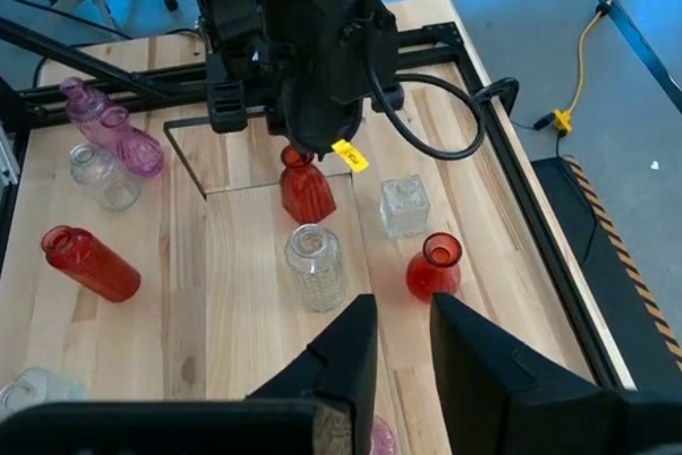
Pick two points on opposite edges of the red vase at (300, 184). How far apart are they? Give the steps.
True span ≈ 5.6 cm
Edge pixels: (282, 194), (322, 174)
Span in the image = √((322 − 282)² + (194 − 174)²) = 45 px
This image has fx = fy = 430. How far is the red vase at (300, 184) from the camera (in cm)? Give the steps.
Distance = focal length × true span ÷ span in the image = 430 × 5.6 ÷ 45 = 53.5 cm
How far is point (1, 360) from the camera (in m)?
0.524
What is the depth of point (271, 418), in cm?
3.5
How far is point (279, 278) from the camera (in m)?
0.523
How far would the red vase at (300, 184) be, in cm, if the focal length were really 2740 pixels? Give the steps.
Distance = focal length × true span ÷ span in the image = 2740 × 5.6 ÷ 45 = 341.0 cm
